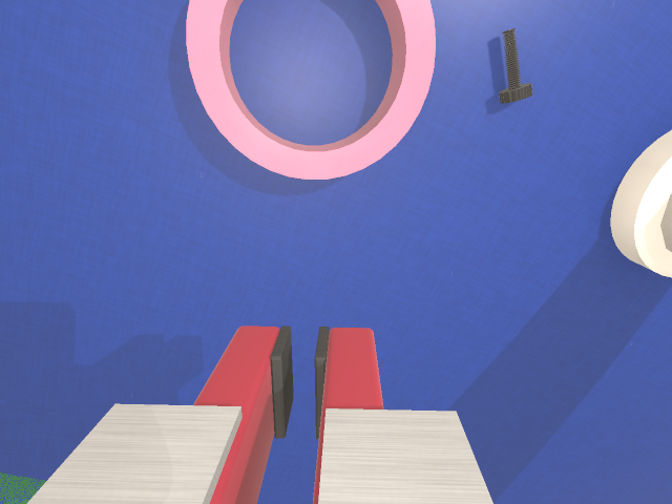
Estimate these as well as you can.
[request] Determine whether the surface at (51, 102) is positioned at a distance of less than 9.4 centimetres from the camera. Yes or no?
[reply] No
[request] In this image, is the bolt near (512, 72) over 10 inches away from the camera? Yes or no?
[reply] No
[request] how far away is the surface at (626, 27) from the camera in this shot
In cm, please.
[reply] It's roughly 18.1 centimetres from the lens.
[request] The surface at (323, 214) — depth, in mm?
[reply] The depth is 202 millimetres.
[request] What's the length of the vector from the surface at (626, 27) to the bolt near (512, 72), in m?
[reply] I get 0.064 metres.
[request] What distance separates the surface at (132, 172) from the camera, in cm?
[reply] About 18.4 centimetres from the camera.
